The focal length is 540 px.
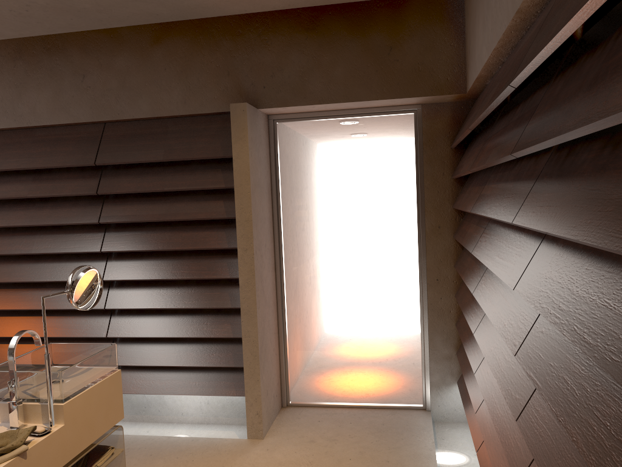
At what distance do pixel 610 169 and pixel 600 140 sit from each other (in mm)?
178

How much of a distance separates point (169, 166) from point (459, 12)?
200 centimetres

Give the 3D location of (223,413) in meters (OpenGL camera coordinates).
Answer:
(-0.59, -1.22, -3.65)

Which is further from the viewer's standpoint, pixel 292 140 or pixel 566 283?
pixel 292 140

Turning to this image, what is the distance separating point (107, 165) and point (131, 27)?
2.97 feet

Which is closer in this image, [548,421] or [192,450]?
[548,421]

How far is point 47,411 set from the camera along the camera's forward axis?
2.07 metres

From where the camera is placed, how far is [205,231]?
3.45 meters

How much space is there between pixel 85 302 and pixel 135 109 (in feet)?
5.49

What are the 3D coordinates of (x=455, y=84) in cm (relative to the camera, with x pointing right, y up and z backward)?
(85, 87, -314)

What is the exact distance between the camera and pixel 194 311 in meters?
3.53

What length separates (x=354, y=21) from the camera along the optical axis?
3218 mm

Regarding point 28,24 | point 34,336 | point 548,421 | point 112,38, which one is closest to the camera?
point 548,421

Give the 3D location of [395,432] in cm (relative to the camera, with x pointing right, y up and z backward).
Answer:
(51, -120, -326)

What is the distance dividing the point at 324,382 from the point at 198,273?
114 cm

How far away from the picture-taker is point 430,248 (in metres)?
3.48

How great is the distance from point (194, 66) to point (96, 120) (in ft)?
2.47

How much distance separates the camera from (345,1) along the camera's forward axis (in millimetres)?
2957

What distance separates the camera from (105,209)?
11.6 ft

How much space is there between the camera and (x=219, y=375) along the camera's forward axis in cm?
351

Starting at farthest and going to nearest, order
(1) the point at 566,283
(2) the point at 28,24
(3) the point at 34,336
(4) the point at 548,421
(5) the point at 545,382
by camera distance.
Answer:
(2) the point at 28,24 → (3) the point at 34,336 → (4) the point at 548,421 → (5) the point at 545,382 → (1) the point at 566,283

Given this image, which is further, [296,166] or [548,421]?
[296,166]

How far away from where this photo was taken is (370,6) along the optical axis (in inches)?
126
